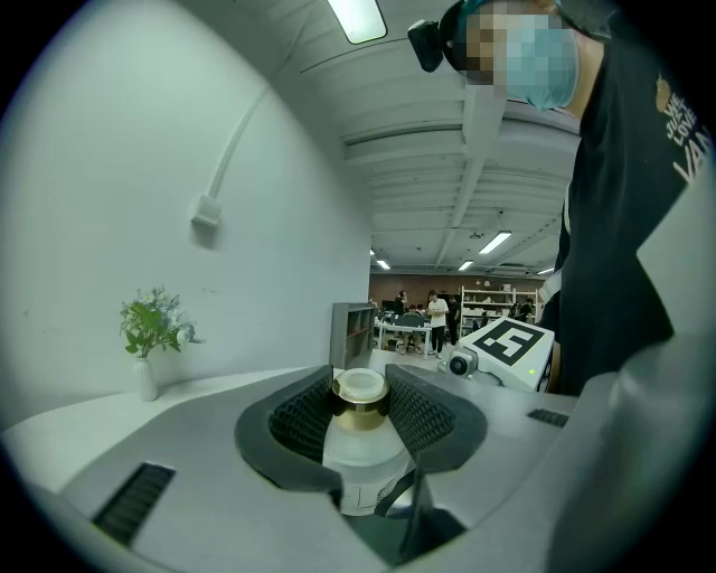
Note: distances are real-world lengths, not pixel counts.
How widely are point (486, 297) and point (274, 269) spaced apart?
637.4 centimetres

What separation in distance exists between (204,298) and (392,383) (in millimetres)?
726

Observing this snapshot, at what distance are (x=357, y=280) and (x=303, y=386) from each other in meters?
2.021

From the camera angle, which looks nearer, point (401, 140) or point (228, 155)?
point (228, 155)

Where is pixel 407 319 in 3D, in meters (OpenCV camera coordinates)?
(1.311, 0.912, 4.406)

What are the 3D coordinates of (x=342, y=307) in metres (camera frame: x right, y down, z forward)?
(-0.143, 0.189, 1.467)

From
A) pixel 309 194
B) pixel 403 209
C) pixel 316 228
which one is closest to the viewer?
pixel 309 194

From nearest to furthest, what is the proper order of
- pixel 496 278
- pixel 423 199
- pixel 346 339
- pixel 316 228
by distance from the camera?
pixel 316 228
pixel 346 339
pixel 423 199
pixel 496 278

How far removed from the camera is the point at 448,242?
3.956 meters

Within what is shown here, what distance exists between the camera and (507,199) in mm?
2196

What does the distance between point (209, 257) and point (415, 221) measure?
381.6 cm

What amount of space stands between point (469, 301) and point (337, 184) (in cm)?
557.6

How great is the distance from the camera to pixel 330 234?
1419mm

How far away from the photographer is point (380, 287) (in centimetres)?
558.6

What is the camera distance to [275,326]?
2.836 ft

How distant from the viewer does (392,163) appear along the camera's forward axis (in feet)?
6.446

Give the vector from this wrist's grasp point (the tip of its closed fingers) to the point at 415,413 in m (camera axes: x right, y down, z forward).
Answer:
(0.023, 0.017, -0.033)

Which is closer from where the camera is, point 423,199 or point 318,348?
point 318,348

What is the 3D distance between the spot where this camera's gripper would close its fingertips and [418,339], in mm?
5009

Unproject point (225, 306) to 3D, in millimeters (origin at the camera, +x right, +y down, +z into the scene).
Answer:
(-553, 84, 590)

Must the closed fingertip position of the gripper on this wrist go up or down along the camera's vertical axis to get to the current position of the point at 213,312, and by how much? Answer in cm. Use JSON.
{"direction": "down", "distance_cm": 5.3}

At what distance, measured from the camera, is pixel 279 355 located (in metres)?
0.878

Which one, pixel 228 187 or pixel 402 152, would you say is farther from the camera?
pixel 402 152

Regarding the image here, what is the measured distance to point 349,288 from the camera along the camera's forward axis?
1866mm

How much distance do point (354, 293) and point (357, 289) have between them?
0.131 m

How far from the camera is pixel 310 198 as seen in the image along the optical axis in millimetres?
1110

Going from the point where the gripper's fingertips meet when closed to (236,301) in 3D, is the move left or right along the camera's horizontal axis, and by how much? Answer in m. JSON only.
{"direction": "left", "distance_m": 0.543}
